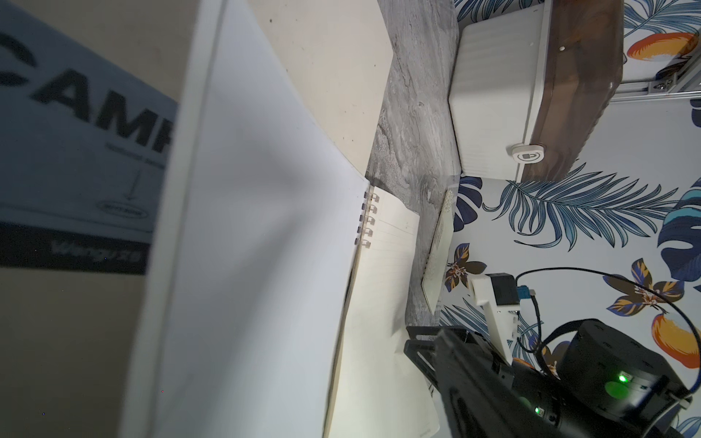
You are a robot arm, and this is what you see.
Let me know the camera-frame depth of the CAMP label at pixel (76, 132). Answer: About 68 millimeters
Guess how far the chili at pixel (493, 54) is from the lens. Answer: Not found
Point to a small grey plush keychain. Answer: Small grey plush keychain not visible
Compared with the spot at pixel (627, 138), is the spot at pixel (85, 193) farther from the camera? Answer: No
